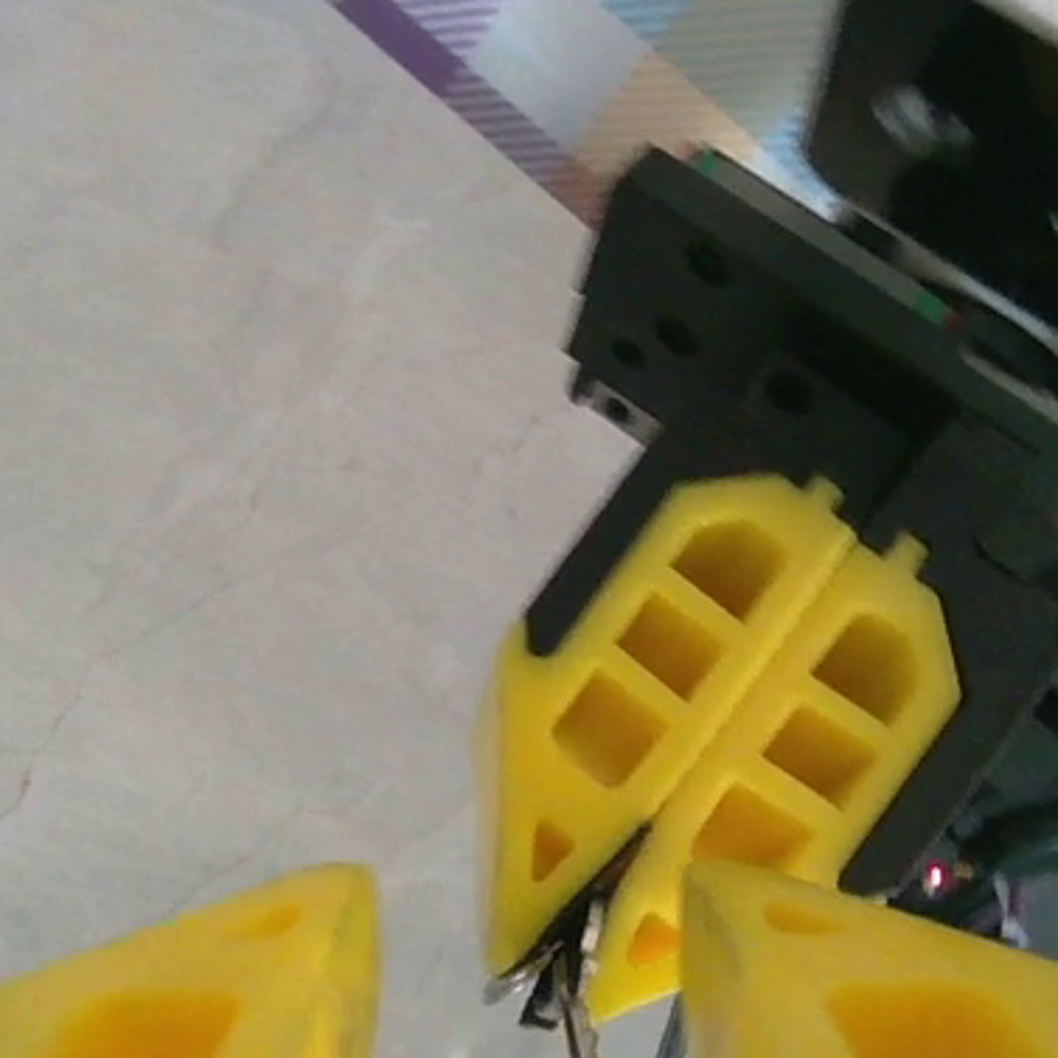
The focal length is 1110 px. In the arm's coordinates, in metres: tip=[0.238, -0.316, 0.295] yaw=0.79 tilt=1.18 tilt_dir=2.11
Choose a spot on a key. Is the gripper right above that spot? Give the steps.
Key: pixel (568, 1000)
Where the gripper would land: below the picture
Offset right in the picture ≈ 0.018 m
Offset up in the picture ≈ 0.001 m
Picture right, in the arm's axes = (cos(yaw), sin(yaw)) = (cos(0.79), sin(0.79)) = (0.704, 0.710)
Picture up, in the arm's axes = (-sin(yaw), cos(yaw)) = (-0.710, 0.704)
Move = offset right · picture right + offset up · picture up = 0.018 · (0.704, 0.710) + 0.001 · (-0.710, 0.704) = (0.012, 0.013) m
Target = tip + move = (0.238, -0.316) + (0.012, 0.013) = (0.250, -0.303) m
Distance to move = √(0.012² + 0.013²) = 0.018 m
Lined up (within 0.02 m)? 0.018 < 0.02, so yes
